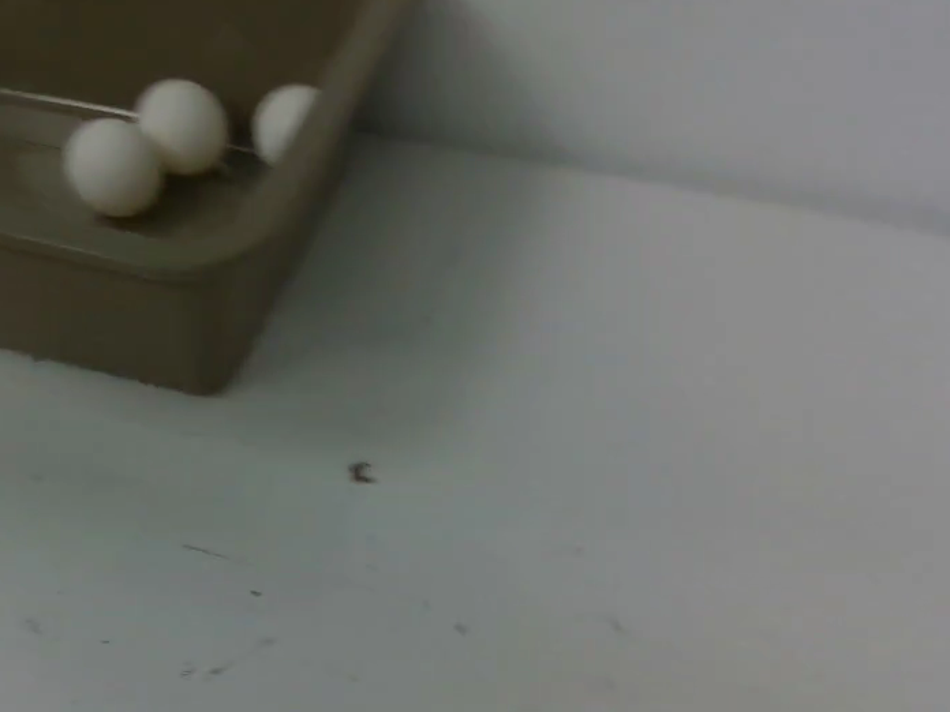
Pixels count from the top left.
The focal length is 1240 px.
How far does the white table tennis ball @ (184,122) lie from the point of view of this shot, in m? 0.536 meters
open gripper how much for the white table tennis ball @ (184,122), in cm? 3.4 centimeters
